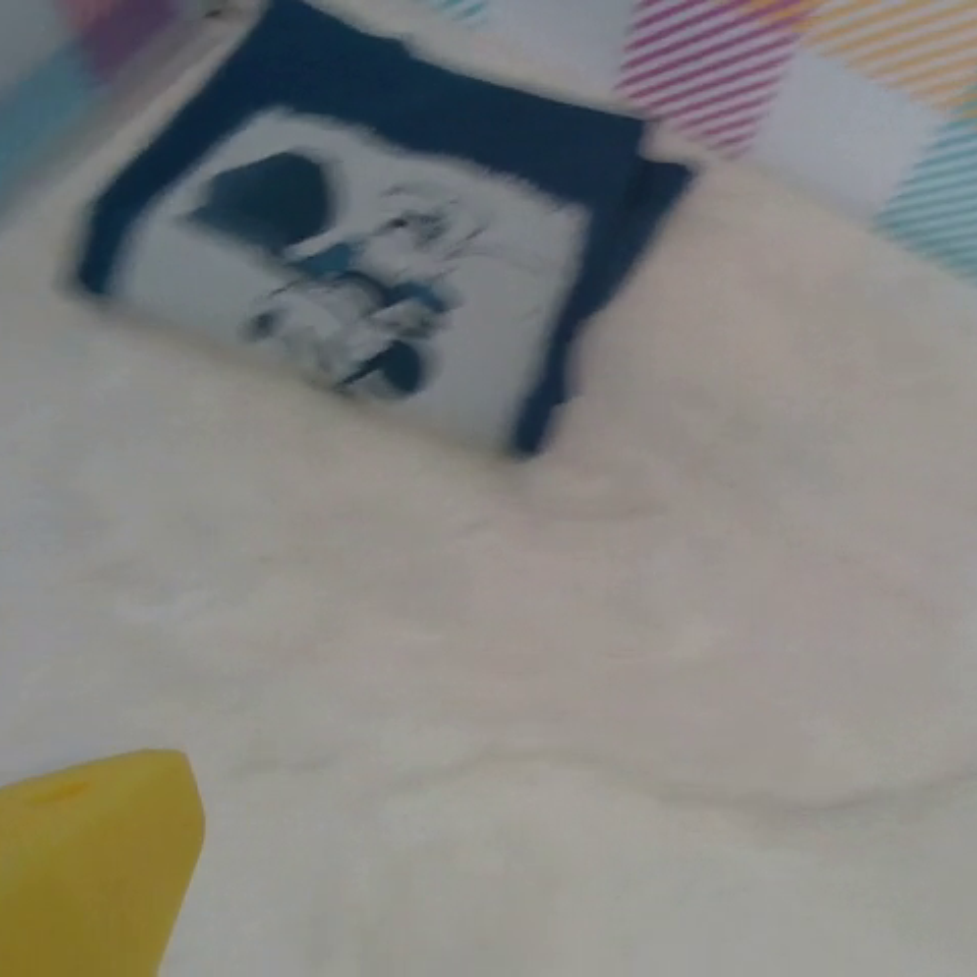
Which way must you shift to be aligned with the dark navy t-shirt @ (x=363, y=245): left or right? left
How much does the wrist need to advance for the fingertips to be even with the dark navy t-shirt @ (x=363, y=245)? ~30.5 cm
